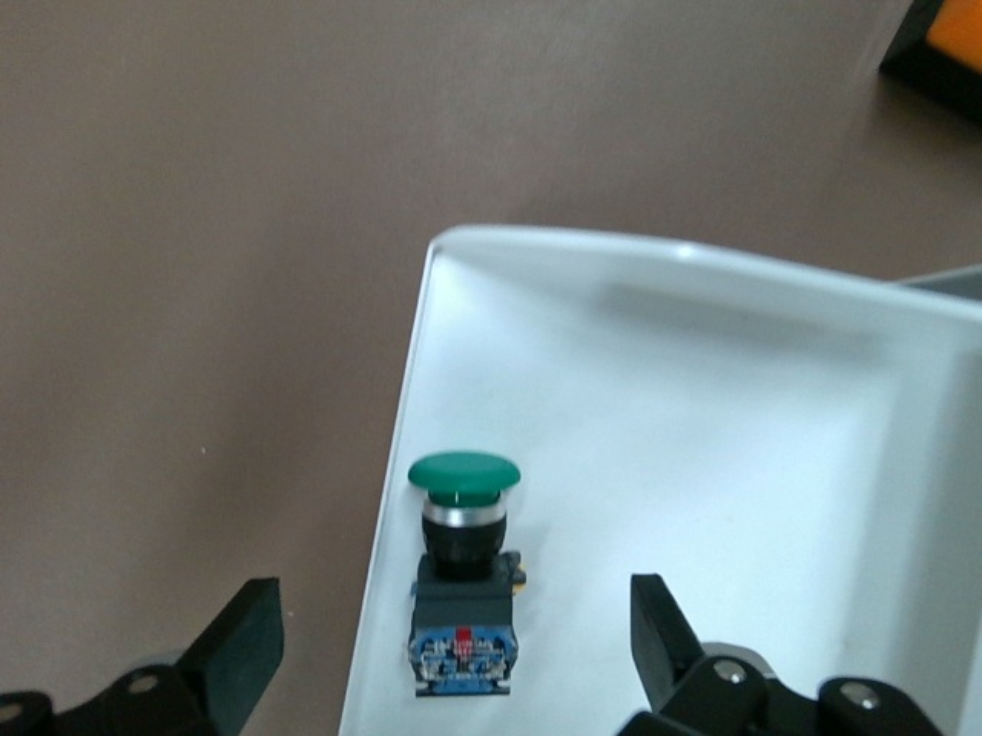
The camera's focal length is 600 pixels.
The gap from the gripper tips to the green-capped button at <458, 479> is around 3.6cm.
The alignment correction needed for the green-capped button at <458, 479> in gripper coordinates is 0.1cm to the left and 2.2cm up.
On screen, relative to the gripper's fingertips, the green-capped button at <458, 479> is higher.
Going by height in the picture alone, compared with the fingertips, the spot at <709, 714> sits lower.
